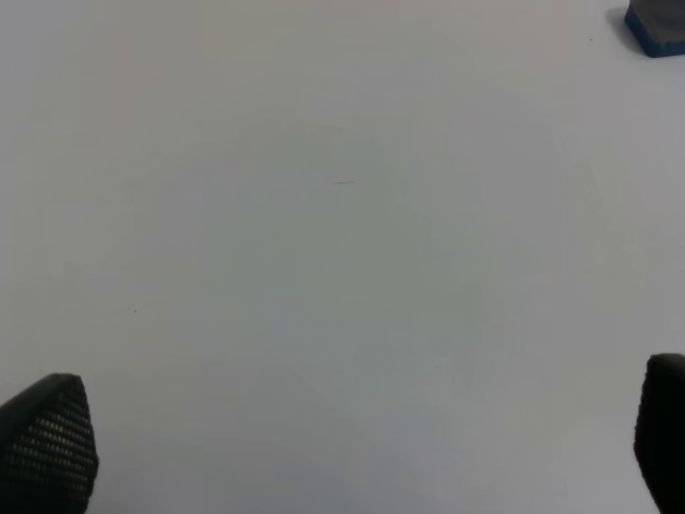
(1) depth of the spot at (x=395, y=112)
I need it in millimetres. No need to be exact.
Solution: approximately 496 millimetres
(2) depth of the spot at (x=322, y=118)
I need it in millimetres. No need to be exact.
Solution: approximately 493 millimetres
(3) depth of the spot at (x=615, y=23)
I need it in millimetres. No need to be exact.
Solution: approximately 555 millimetres
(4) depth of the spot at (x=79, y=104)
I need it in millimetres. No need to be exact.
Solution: approximately 496 millimetres
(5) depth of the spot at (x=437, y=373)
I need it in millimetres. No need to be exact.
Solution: approximately 381 millimetres
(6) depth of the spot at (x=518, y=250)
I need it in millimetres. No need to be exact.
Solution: approximately 429 millimetres
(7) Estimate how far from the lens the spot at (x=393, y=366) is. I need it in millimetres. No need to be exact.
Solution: approximately 384 millimetres
